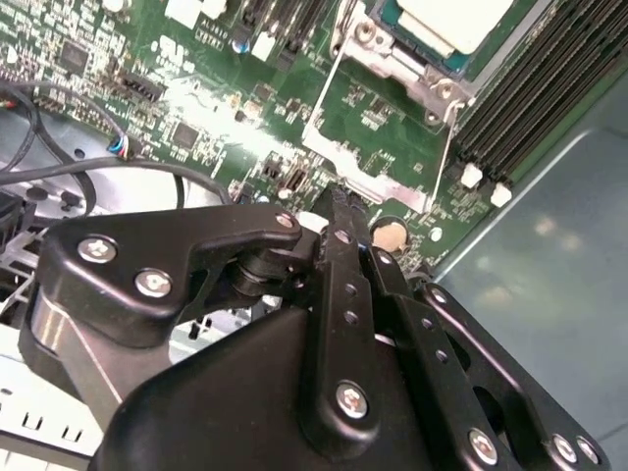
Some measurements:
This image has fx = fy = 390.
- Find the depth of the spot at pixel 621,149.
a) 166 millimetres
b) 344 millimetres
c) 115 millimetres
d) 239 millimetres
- a
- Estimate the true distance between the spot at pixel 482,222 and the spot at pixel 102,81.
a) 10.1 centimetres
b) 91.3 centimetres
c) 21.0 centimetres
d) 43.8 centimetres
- c
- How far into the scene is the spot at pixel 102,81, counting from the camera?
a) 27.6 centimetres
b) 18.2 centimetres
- b
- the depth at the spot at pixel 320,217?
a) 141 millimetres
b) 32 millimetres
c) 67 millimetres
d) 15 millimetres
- a
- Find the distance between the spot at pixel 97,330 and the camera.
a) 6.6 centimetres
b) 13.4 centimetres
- a
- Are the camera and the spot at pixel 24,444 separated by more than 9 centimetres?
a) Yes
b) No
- a
